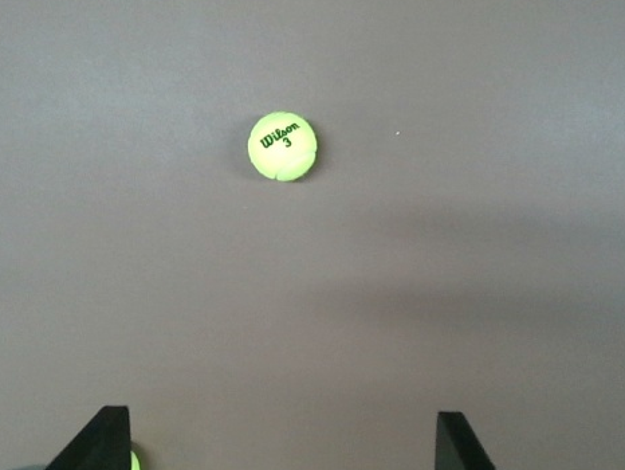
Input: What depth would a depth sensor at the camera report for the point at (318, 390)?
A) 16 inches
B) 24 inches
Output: B
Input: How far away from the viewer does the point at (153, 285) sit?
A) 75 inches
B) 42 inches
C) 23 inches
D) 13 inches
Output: C
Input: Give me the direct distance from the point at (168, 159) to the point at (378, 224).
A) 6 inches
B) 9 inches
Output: B
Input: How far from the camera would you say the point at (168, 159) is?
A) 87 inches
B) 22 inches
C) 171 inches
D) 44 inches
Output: B
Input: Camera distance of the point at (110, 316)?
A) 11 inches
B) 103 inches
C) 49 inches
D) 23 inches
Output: D
